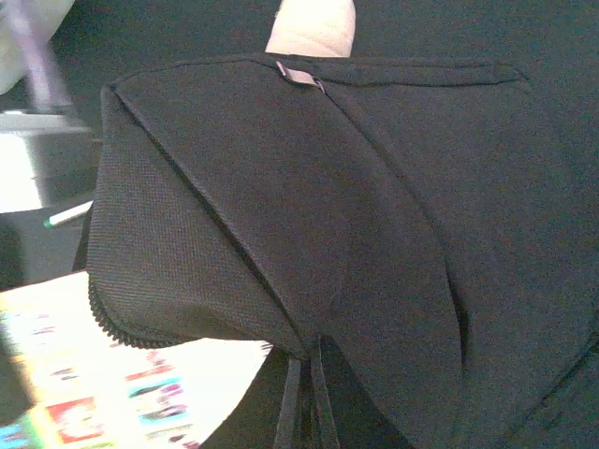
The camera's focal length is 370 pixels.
Judging by depth only, is the green-capped white marker seen at <68, 215> nearer to the viewer than point <65, 433>? Answer yes or no.
No.
Need the farther of point <446, 48> and point <84, 356> from the camera.
Point <446, 48>.
What's the z-distance of point <213, 39> from the camera? Round it.
About 41 cm.
Let me know the depth of point <113, 31>. Round it.
About 40 cm.
Point <42, 23> — depth? Round it.
About 37 cm.
How far does point <312, 16> lie from the point of view of this shot? Round it.
About 37 cm.
